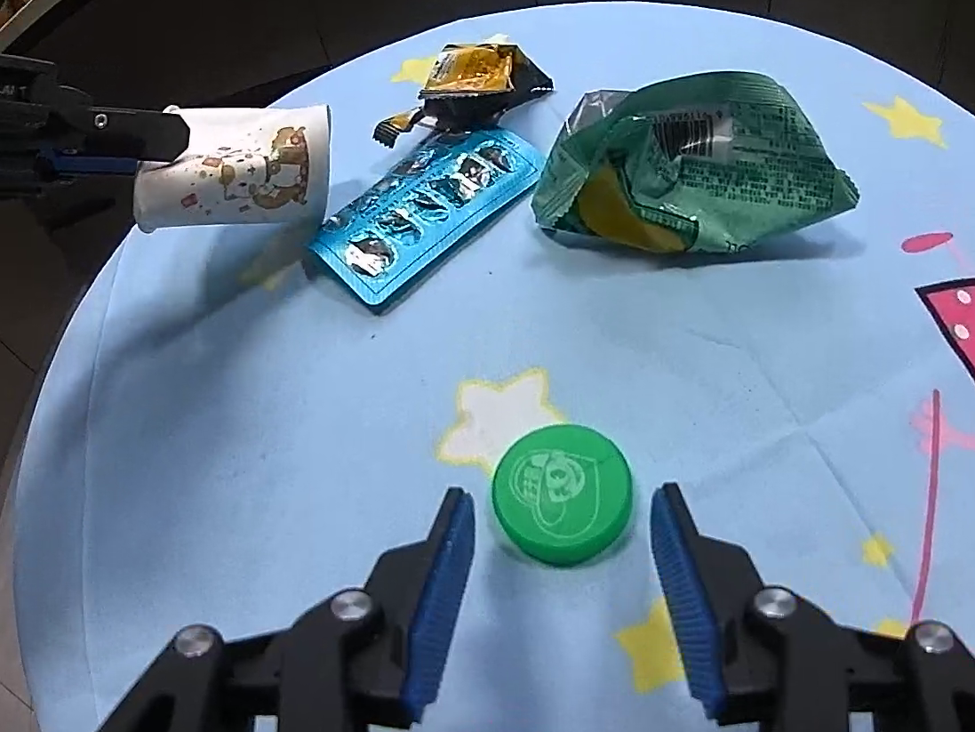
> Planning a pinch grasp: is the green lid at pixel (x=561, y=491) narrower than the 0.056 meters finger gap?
Yes.
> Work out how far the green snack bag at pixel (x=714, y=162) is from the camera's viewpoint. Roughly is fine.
Around 18 centimeters.
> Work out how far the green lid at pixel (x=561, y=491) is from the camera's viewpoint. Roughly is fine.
Its depth is about 14 centimeters.
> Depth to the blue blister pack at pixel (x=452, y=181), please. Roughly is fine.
Its depth is about 21 centimeters.
